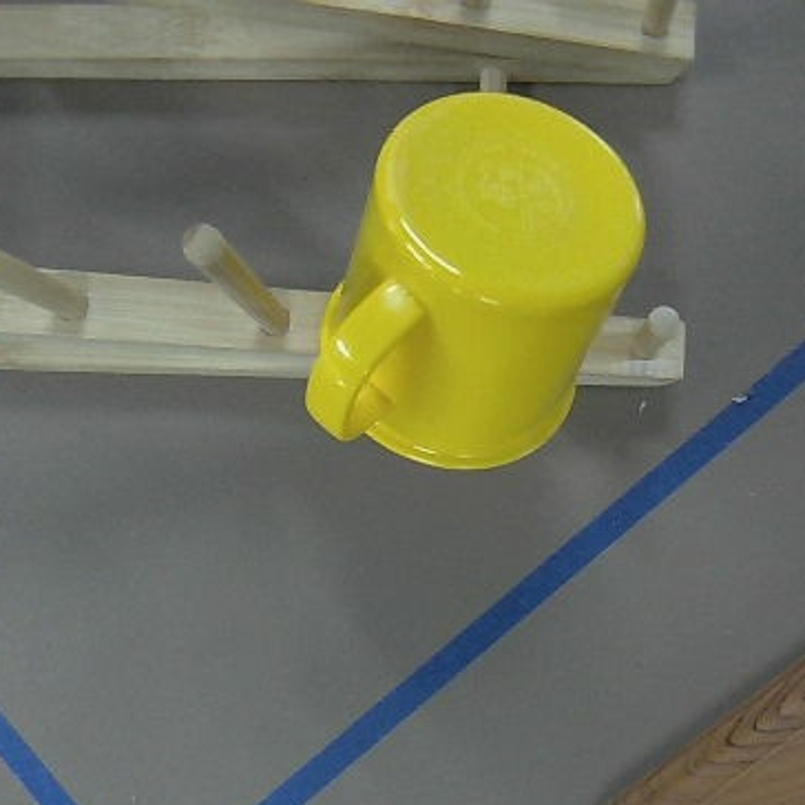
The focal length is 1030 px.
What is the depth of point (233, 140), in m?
0.35
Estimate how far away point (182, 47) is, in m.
0.33
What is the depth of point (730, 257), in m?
0.34
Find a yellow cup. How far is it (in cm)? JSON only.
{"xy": [500, 237], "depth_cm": 23.3}
